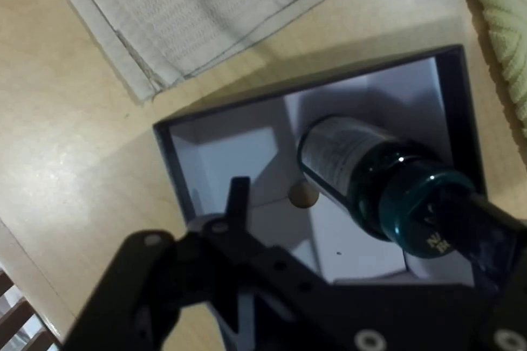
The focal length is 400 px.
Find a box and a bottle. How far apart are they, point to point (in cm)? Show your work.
Box: at (225, 141), depth ≈ 24.7 cm
Bottle: at (378, 173), depth ≈ 16.6 cm
Difference across the image ≈ 7.6 cm
Depth difference = 24.7 − 16.6 = 8.1 cm
Distance = √(difference across the image² + depth difference²) = √(7.6² + 8.1²) = 11.1 cm
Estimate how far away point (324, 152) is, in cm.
20.6
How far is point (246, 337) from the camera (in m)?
0.103
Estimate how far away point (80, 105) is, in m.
0.242
